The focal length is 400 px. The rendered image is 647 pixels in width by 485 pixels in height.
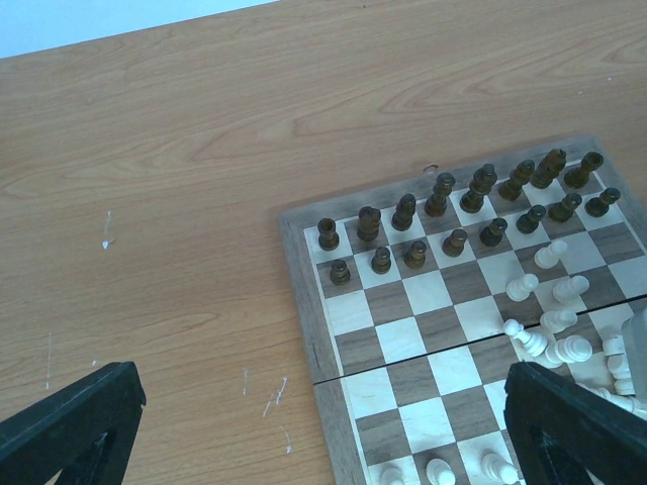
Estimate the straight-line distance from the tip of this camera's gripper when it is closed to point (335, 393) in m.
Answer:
0.20

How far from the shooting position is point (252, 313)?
0.33m

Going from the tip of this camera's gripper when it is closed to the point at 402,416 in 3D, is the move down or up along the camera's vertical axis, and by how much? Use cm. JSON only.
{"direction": "down", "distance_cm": 8.3}

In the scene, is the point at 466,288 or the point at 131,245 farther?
the point at 131,245

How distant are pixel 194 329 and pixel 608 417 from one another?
1.014ft

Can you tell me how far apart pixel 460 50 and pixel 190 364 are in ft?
1.37

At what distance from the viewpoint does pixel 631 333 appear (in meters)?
0.18

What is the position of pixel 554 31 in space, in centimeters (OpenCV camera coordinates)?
(25.6, -23.2, 42.7)

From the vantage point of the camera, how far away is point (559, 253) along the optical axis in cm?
28.1

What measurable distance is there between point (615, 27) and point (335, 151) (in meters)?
0.34

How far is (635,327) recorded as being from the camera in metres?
0.18

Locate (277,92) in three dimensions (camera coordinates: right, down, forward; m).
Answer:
(-0.045, -0.163, 0.424)

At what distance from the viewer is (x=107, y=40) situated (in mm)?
478

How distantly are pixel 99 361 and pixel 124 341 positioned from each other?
25 millimetres

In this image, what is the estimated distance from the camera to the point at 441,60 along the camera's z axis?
0.42 meters

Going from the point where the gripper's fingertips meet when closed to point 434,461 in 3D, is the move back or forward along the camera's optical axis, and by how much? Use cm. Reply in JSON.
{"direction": "forward", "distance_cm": 15.8}

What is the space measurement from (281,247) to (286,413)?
5.41 inches

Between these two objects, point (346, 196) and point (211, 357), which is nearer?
point (211, 357)

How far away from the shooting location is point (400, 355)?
0.28 metres

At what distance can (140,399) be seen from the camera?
98mm

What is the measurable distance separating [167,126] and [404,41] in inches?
10.88

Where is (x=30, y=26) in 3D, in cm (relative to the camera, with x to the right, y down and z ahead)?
(-33.5, -25.3, 45.5)

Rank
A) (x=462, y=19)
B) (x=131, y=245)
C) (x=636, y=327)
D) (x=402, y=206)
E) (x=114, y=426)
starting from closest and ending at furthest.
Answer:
(x=114, y=426) < (x=636, y=327) < (x=402, y=206) < (x=131, y=245) < (x=462, y=19)

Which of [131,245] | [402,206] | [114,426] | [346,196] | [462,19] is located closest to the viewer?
[114,426]

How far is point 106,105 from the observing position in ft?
1.43

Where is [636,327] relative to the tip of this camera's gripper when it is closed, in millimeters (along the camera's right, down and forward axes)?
(143, 4, 82)

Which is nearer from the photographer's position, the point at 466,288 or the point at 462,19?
the point at 466,288
